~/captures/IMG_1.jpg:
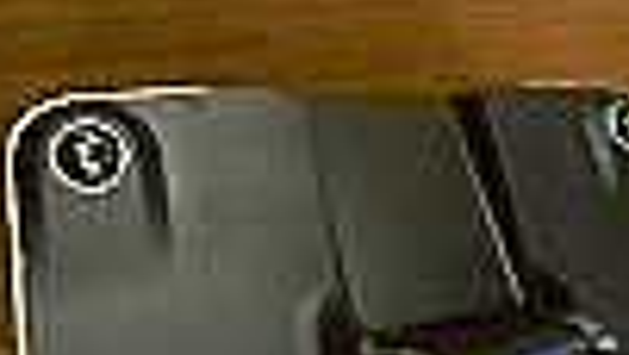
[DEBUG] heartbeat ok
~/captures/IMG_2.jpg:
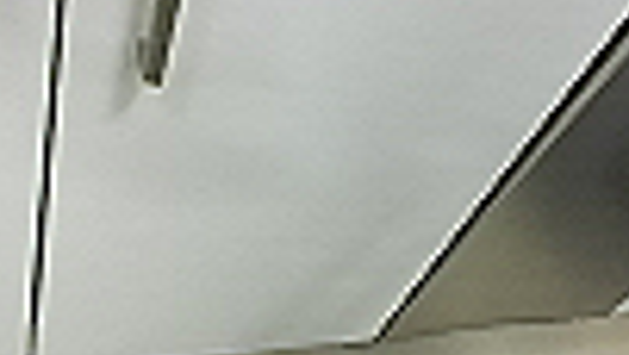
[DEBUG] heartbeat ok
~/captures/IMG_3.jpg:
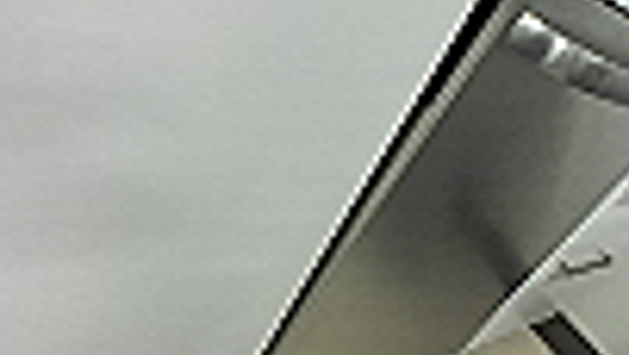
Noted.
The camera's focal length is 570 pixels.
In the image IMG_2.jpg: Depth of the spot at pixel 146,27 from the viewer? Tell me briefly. Roughly 0.421m.
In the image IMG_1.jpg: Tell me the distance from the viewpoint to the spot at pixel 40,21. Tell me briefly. About 0.608m from the camera.
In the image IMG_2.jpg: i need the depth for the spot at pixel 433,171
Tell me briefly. It's roughly 0.623m from the lens.
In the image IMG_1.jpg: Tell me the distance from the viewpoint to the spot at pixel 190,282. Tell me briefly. 0.440m from the camera.
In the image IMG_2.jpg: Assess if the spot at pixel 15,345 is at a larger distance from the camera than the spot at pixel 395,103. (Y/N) Y
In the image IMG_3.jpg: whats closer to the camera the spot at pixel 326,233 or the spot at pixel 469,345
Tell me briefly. Looks like the spot at pixel 326,233.
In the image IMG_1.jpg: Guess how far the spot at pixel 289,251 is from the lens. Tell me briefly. It's roughly 0.463m from the lens.
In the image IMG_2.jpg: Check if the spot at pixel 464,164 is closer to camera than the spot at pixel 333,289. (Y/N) Y
